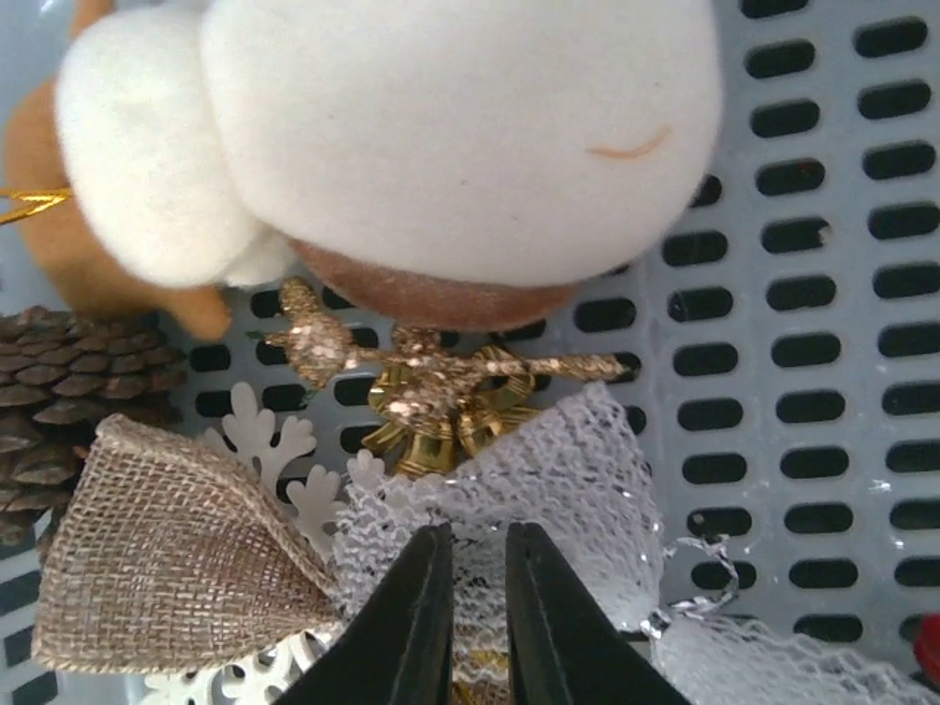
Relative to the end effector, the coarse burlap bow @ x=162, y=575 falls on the left.
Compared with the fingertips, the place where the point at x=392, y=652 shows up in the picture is lower.
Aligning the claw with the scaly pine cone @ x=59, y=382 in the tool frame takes 70 mm left and 26 mm up.
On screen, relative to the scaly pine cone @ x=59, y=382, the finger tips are lower.
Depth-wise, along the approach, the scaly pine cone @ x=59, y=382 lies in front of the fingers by 10 mm.
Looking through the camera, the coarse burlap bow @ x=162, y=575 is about 97 mm away.
